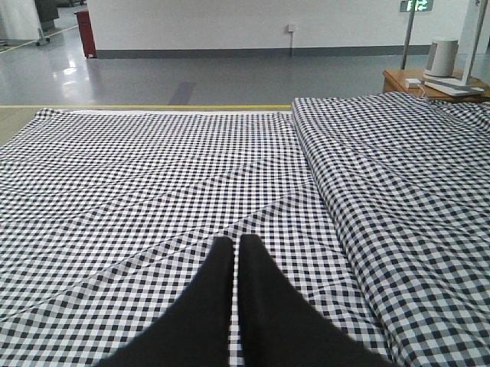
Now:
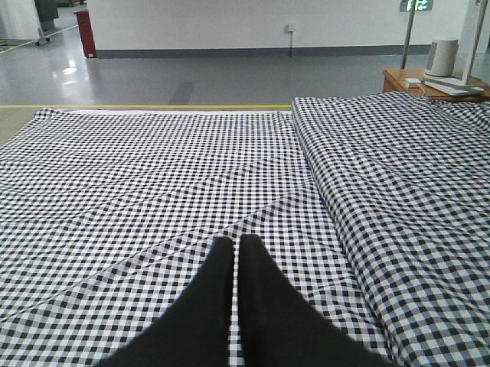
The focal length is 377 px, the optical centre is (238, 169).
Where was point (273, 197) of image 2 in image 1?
[273, 197]
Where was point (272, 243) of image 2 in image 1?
[272, 243]
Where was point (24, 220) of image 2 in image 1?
[24, 220]
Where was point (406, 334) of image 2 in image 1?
[406, 334]
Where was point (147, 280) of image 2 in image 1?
[147, 280]
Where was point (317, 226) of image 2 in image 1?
[317, 226]
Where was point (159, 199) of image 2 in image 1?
[159, 200]
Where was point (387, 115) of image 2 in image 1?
[387, 116]
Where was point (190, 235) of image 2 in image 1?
[190, 235]
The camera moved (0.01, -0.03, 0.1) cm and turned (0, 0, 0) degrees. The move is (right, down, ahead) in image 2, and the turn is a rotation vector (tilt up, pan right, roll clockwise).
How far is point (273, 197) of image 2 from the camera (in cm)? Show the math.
Same point in image 1: (273, 197)
Lens distortion: small
Corrected for the turn = (273, 197) rotated by (0, 0, 0) degrees = (273, 197)
Parallax in x = 273 - 273 = 0 px, too small to triangulate
Estimated depth ~ 96.8 cm
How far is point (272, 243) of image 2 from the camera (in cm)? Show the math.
Same point in image 1: (272, 243)
Lens distortion: small
Corrected for the turn = (272, 243) rotated by (0, 0, 0) degrees = (272, 243)
Parallax in x = 272 - 272 = 0 px, too small to triangulate
Estimated depth ~ 81.6 cm
